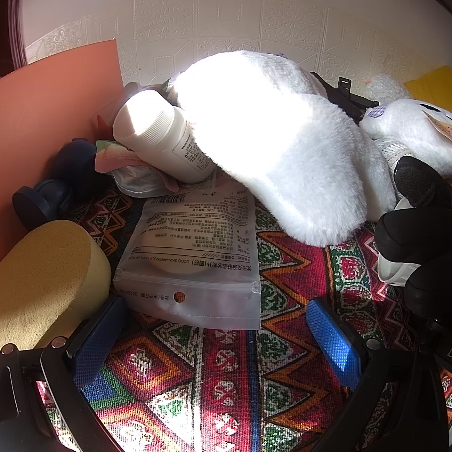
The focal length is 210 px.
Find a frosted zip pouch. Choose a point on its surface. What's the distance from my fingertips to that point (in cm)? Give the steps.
Where the fingertips would meet: at (213, 289), depth ≈ 13.1 cm
Frosted zip pouch: at (197, 257), depth ≈ 11.2 cm
Ahead = object depth - fingertip depth = 11.2 - 13.1 = -1.9 cm
Right of the fingertips ≈ -0.9 cm
Down from the fingertips ≈ -2.2 cm
Total distance = √(ahead² + right² + down²) = √((-1.9)² + (-0.9)² + (-2.2)²) = 3.0 cm
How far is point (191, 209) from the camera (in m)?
0.14
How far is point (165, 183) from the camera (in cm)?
13.9
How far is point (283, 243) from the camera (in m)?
0.13
